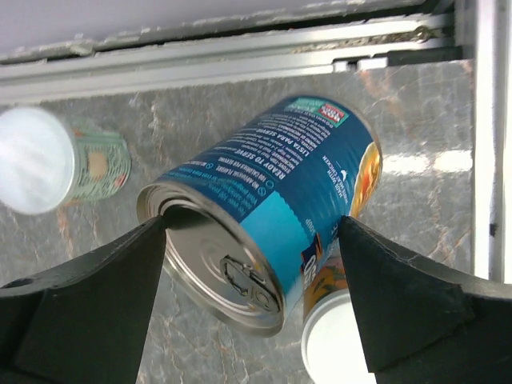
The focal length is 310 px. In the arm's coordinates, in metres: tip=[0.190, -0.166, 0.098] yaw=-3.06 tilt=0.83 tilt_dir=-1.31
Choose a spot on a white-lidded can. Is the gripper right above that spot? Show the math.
White-lidded can: at (58, 163)
Going straight down, the gripper lands at: (252, 228)
Error right in the picture ≈ -0.128 m
Error up in the picture ≈ 0.032 m
Picture right, in the arm's axes = (cos(yaw), sin(yaw)) = (cos(-3.06), sin(-3.06)) = (-0.997, -0.082)
Picture up, in the arm's axes = (-sin(yaw), cos(yaw)) = (0.082, -0.997)
Move = error right · picture right + error up · picture up = -0.128 · (-0.997, -0.082) + 0.032 · (0.082, -0.997) = (0.130, -0.021) m
Goal = tip + move = (0.190, -0.166) + (0.130, -0.021) = (0.320, -0.187) m
Distance to move = √(0.130² + (-0.021)²) = 0.132 m
Lined up (within 0.02 m)? 0.132 ≥ 0.02, so no
